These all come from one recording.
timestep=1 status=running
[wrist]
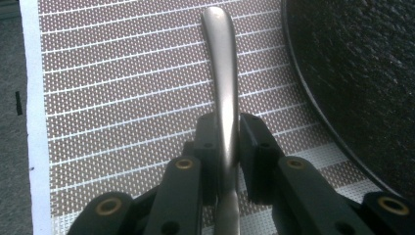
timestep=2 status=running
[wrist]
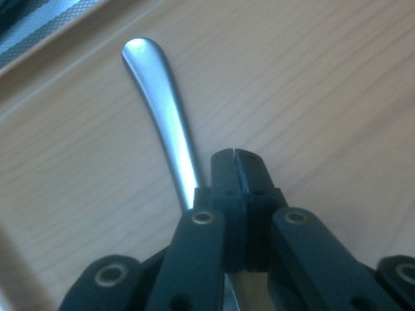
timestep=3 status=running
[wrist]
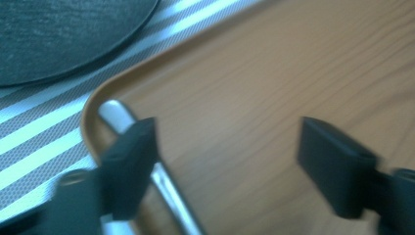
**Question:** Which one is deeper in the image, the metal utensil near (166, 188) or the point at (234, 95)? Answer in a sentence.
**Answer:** The point at (234, 95) is farther.

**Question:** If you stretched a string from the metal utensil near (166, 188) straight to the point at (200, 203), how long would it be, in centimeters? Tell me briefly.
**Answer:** Roughly 2.1 cm.

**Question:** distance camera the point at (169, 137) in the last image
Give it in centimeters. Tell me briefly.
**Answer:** Depth: 13.9 cm.

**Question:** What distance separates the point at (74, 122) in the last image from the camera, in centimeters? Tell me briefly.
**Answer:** Looks like 14.4 cm.

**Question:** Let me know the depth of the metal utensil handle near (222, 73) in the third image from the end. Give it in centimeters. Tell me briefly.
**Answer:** Roughly 10.5 cm.

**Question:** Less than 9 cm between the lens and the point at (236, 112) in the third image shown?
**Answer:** no

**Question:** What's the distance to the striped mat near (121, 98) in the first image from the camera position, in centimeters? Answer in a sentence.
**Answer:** The camera is 11.5 cm from the striped mat near (121, 98) in the first image.

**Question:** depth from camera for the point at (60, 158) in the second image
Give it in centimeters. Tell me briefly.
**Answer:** Depth: 11.9 cm.

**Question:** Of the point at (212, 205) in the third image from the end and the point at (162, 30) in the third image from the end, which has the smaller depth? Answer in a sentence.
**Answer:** It's the point at (212, 205) in the third image from the end.

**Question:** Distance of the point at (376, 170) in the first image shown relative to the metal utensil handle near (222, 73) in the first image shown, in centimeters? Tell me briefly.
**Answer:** Looks like 8.0 cm.

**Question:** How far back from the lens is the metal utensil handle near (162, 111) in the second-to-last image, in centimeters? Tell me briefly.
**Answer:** Approximately 12.1 cm.

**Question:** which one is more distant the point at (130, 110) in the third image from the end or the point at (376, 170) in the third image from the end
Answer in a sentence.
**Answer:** The point at (130, 110) in the third image from the end sits farther back.

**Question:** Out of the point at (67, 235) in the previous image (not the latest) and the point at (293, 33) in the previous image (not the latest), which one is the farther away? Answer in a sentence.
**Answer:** That would be the point at (293, 33) in the previous image (not the latest).

